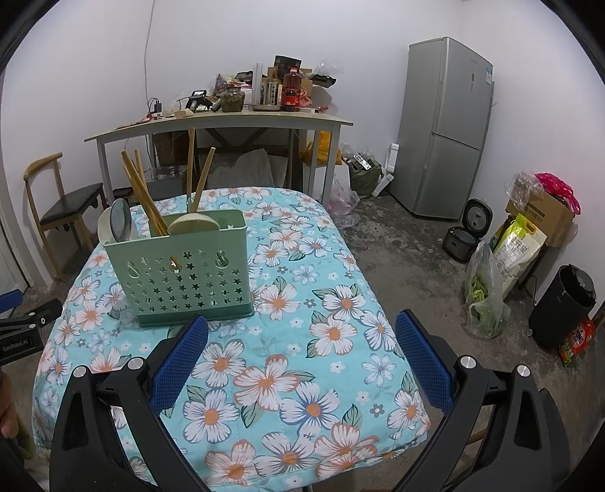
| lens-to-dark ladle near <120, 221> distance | 0.25 metres |
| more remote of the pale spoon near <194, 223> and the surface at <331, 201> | the surface at <331, 201> |
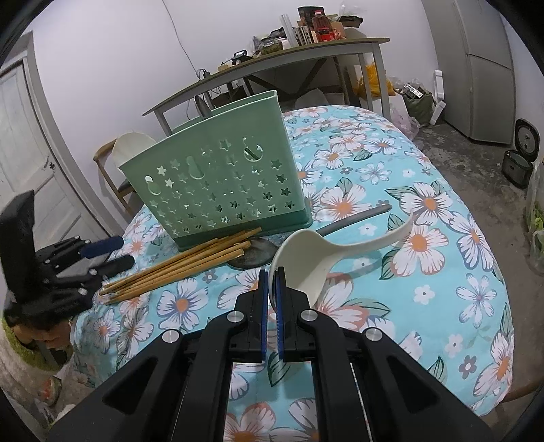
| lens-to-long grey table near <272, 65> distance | 0.65 metres |
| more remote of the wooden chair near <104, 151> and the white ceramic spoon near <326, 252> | the wooden chair |
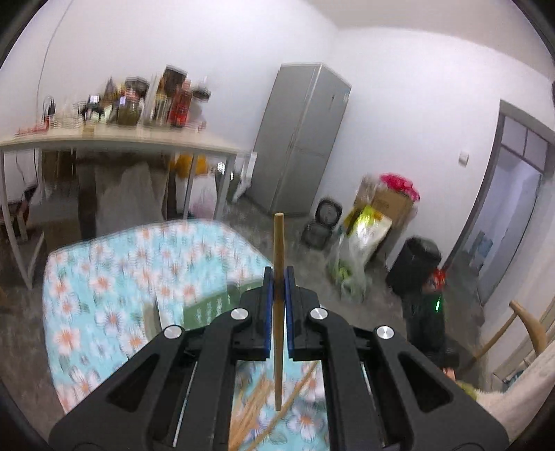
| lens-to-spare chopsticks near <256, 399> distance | 0.25 metres |
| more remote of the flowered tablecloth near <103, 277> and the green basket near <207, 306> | the flowered tablecloth |
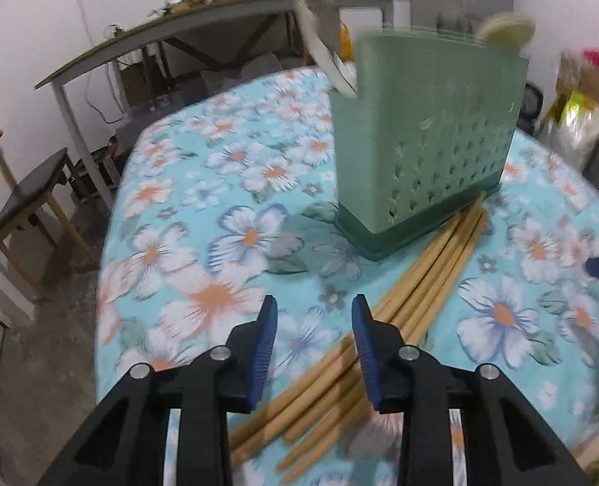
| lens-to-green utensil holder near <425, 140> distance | 0.14 metres |
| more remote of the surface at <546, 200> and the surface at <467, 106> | the surface at <546, 200> |
